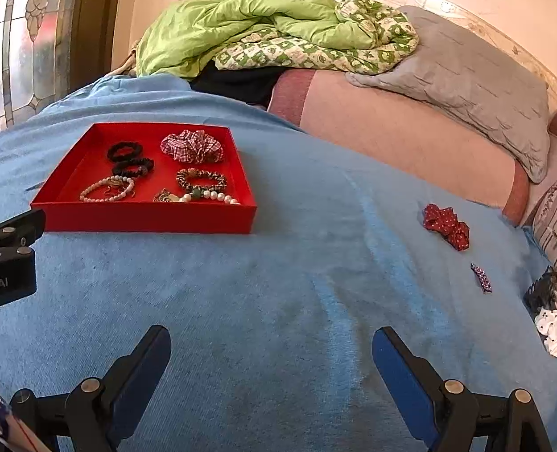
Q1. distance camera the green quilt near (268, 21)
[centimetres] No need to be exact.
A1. 66cm

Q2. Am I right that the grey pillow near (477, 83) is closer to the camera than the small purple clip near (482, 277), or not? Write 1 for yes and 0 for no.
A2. 0

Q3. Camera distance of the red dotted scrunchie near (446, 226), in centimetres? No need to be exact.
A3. 37cm

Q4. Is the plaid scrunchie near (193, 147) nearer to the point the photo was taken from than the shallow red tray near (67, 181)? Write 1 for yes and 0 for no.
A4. 0

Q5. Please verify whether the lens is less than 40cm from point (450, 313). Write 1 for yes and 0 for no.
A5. 1

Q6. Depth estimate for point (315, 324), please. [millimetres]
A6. 207mm

